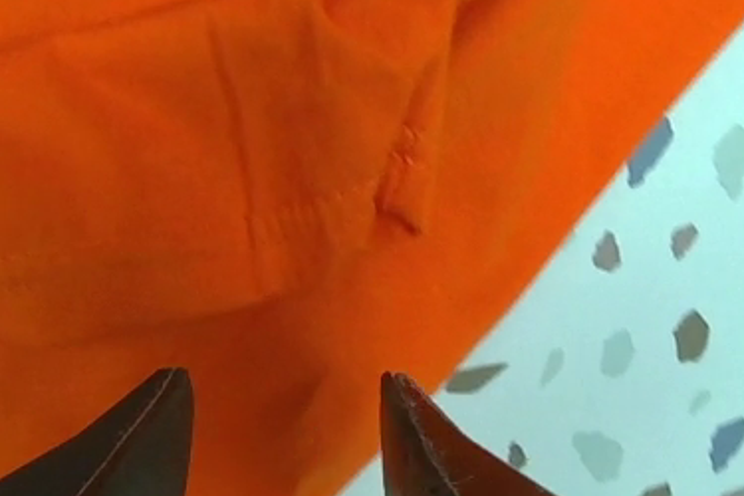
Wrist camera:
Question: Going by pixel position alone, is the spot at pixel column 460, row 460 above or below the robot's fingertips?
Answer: below

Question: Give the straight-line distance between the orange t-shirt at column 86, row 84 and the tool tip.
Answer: roughly 7.2 cm

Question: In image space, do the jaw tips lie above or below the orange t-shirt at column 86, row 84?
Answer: below

